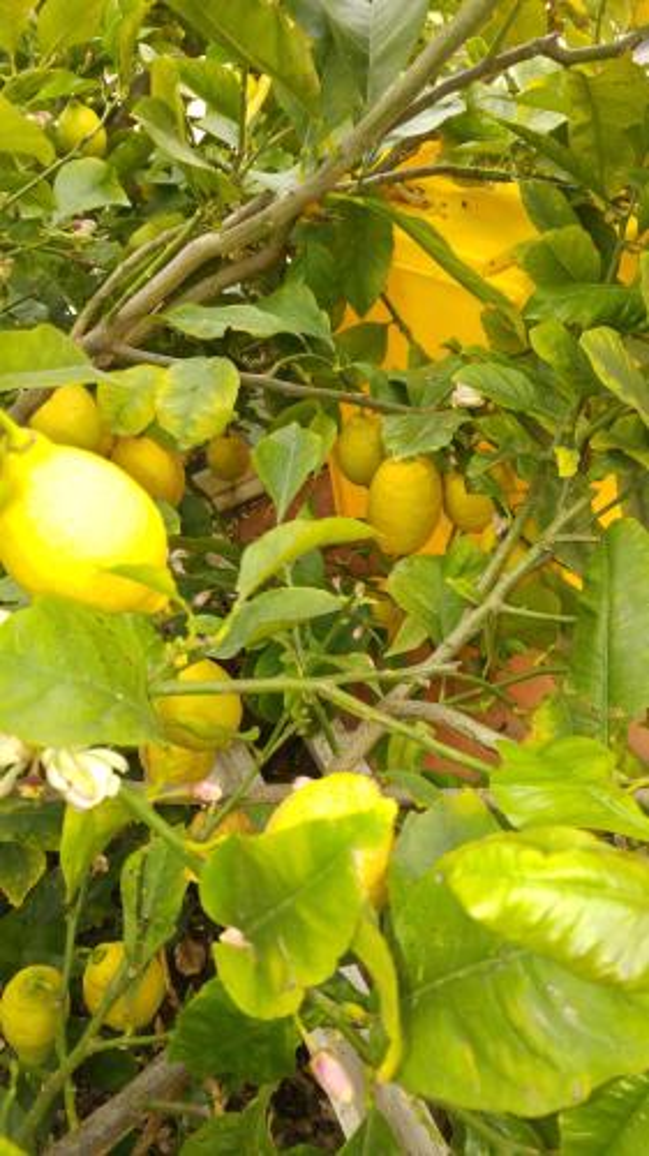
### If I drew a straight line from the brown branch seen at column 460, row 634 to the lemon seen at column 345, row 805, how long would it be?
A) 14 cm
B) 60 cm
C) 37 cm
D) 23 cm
C) 37 cm

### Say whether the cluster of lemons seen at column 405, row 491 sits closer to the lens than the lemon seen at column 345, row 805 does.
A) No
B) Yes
A) No

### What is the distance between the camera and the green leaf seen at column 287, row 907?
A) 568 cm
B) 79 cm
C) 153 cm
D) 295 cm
B) 79 cm

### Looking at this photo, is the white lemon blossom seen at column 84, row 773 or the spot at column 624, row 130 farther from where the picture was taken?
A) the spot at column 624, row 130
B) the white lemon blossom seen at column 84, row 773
A) the spot at column 624, row 130

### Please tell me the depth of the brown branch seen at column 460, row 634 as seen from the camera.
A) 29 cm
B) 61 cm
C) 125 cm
C) 125 cm

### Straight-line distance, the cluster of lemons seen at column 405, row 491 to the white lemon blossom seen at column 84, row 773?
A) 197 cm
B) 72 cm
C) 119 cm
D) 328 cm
B) 72 cm

